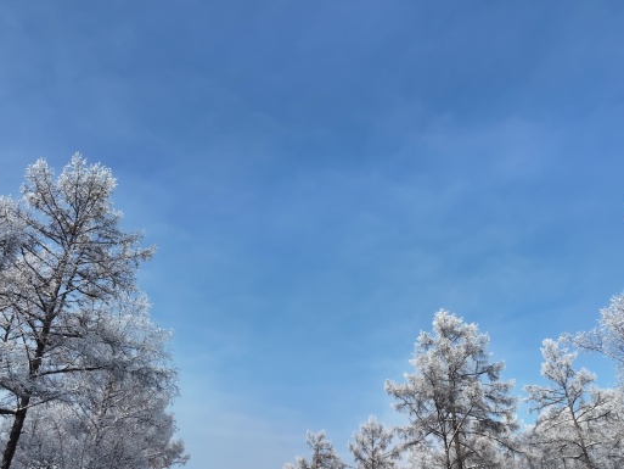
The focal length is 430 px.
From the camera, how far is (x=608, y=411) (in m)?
21.1

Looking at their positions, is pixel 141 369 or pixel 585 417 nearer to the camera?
pixel 141 369

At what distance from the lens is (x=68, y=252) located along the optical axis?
35.2 feet

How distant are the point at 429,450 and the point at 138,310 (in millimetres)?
14444

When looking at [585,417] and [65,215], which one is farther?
[585,417]

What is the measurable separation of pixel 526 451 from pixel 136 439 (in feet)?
51.4

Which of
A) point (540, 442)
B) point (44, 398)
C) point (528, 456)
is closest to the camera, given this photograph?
point (44, 398)

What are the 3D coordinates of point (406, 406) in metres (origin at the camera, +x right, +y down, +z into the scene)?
(4.29, 7.75, 19.40)

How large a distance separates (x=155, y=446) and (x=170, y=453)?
4.55 metres

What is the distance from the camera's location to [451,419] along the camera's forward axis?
17.3 metres

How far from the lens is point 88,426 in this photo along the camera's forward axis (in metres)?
13.2

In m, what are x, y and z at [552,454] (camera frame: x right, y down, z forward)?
(12.43, 11.36, 22.04)

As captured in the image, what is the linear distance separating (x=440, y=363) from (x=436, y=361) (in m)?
0.24

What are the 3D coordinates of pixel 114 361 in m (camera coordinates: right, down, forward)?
(-4.49, 2.88, 9.90)

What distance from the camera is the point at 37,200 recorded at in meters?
11.0

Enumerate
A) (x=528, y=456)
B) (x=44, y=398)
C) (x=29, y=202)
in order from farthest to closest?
(x=528, y=456) > (x=29, y=202) > (x=44, y=398)

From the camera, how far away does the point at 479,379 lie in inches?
740

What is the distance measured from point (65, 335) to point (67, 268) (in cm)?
157

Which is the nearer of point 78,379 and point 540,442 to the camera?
point 78,379

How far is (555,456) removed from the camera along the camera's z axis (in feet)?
72.1

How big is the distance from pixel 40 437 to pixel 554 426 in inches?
932

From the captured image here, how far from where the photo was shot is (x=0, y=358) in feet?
28.4

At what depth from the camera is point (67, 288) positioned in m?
10.5
